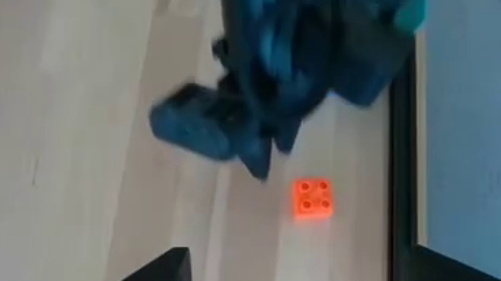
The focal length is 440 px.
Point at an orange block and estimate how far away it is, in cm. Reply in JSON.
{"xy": [310, 188], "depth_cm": 39.1}
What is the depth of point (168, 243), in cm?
38.5
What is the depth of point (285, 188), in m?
0.409
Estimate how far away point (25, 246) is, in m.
0.371
